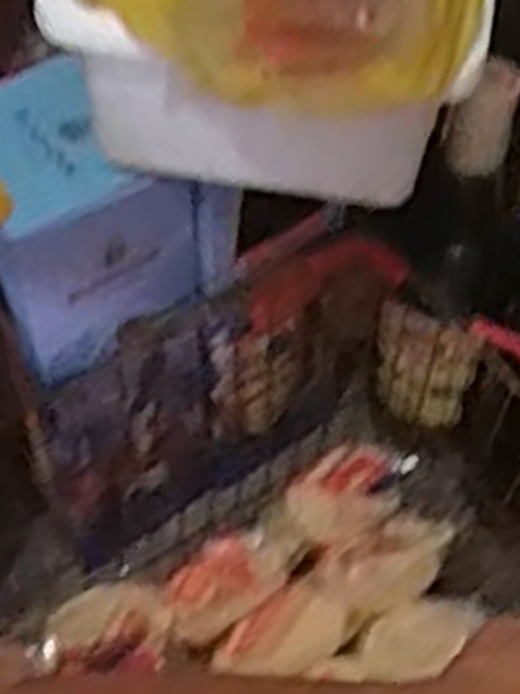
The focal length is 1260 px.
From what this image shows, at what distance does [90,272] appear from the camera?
0.614 m

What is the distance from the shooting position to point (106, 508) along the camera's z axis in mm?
768

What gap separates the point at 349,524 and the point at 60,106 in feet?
0.985

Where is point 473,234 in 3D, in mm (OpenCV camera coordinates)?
(123, -65, 713)

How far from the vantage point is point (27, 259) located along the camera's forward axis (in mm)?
593

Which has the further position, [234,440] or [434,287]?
[234,440]

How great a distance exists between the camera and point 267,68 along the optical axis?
44.5 centimetres

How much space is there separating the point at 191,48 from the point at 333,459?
1.173ft

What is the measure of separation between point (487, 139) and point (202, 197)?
161 mm

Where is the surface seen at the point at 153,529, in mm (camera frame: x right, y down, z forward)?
(-67, 116, 817)

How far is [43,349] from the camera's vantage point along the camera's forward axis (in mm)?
638

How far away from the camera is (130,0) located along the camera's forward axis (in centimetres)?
47.4

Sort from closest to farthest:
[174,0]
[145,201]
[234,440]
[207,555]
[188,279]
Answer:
[174,0], [145,201], [188,279], [207,555], [234,440]

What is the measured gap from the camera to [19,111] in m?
0.614

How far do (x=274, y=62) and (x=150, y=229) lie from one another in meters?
0.184

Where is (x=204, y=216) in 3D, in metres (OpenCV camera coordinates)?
(-0.028, -0.065, 0.630)

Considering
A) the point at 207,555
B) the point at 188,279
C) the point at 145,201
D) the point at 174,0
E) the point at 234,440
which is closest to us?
the point at 174,0

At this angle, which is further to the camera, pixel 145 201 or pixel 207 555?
pixel 207 555

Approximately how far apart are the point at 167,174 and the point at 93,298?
79mm

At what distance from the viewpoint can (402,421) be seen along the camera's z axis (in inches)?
32.55

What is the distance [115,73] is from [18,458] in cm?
24.5

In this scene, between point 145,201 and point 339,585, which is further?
point 339,585

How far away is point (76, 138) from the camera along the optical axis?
615 mm
